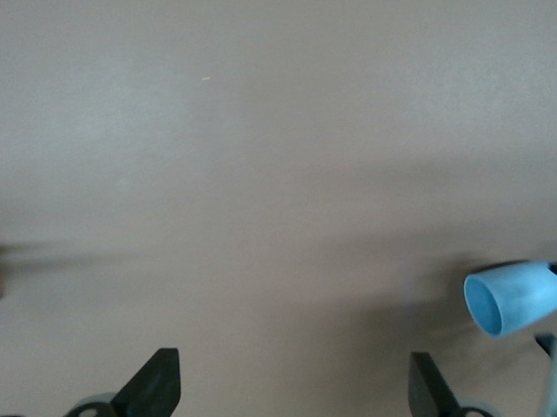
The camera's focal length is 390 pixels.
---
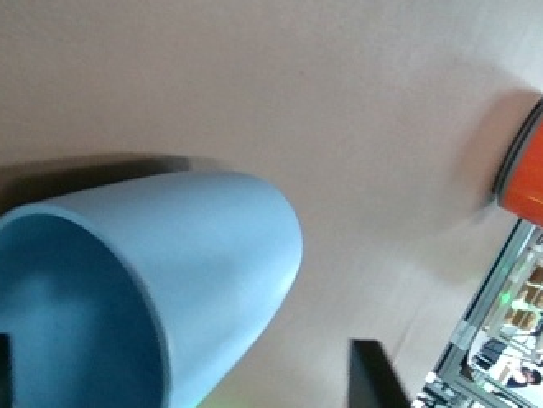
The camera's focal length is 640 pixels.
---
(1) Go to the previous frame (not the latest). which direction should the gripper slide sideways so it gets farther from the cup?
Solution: left
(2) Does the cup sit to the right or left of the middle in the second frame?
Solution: left
